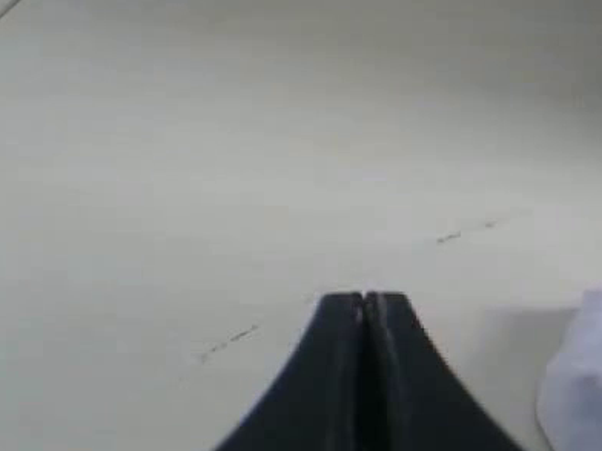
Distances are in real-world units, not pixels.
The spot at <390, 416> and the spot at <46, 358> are 282 mm apart.
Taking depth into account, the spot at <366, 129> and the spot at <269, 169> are 66 mm apart.
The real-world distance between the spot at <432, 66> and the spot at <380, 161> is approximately 112 mm.
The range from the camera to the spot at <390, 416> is 84 mm.
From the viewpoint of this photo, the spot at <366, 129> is 448 mm away.
